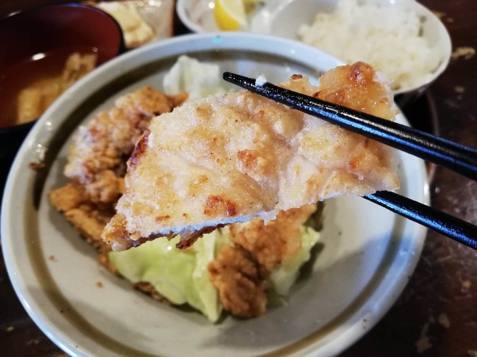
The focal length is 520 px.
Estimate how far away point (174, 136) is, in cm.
16.9
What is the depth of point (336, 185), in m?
0.144
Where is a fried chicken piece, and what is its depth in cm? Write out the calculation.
Location: (251, 160)
Endpoints: (119, 200), (394, 114)
Size in the image = sqrt((394 - 119)^2 + (200 - 114)^2) = 288 px
Physical size: about 8.7 cm
Distance from the camera = focal length * physical size / size in the image = 520 * 8.7 / 288 = 15.7 cm
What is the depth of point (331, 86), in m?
0.159
